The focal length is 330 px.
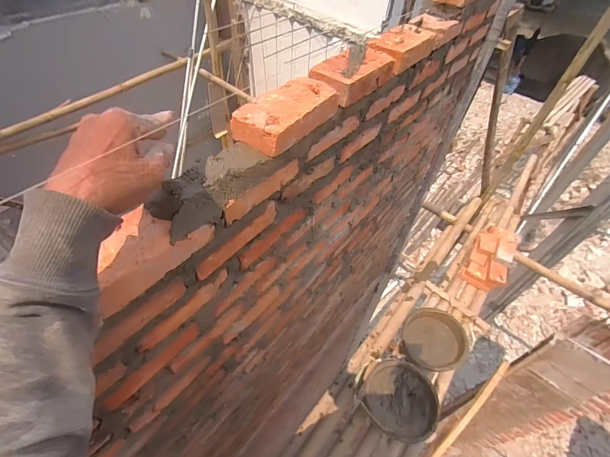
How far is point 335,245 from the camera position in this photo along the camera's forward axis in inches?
34.90

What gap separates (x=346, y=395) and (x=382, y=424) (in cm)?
22.9

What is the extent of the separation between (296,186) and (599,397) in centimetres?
202.7

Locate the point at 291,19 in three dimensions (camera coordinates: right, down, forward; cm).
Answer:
(-10.2, -156.8, 250.0)

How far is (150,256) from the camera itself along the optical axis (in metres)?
0.37

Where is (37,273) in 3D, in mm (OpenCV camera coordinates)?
(-184, 31, 234)

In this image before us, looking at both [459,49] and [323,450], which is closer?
[459,49]

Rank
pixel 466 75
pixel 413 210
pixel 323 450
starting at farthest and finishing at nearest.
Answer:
pixel 413 210
pixel 323 450
pixel 466 75

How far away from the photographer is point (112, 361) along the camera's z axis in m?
0.40

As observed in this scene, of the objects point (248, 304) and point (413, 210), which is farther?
point (413, 210)

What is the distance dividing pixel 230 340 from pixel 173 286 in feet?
0.86

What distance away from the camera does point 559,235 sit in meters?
2.28

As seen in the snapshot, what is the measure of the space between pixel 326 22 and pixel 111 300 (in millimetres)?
2593

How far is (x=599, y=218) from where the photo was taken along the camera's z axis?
2.00 meters

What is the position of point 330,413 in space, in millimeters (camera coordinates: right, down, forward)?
(101, 720, 1305)

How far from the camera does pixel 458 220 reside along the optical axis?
6.547 feet

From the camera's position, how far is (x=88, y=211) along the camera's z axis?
25.4 centimetres

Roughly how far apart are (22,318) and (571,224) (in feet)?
8.79

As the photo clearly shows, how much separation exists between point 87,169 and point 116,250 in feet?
0.44

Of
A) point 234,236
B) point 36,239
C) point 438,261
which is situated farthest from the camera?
point 438,261

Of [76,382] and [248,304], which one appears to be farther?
[248,304]

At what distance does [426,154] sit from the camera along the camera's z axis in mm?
1184

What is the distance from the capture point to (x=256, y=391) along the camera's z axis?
3.355ft
